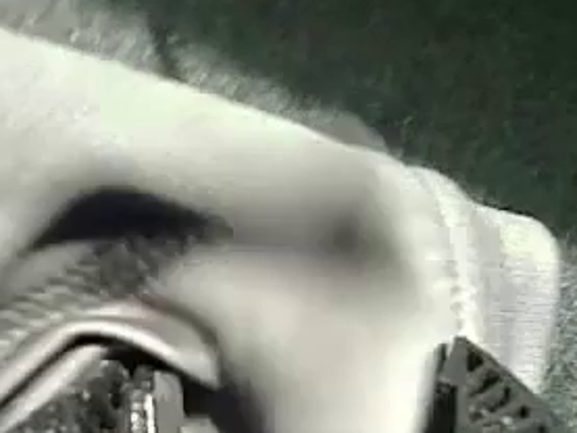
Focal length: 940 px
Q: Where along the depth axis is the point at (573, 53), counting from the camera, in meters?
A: Around 0.184 meters
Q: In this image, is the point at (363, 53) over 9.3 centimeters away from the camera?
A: Yes
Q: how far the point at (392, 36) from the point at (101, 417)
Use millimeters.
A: Around 92 millimeters
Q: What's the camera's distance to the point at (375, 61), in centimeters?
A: Around 17.3 centimeters
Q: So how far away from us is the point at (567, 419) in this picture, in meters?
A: Around 0.175 meters
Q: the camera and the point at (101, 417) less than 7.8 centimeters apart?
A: No
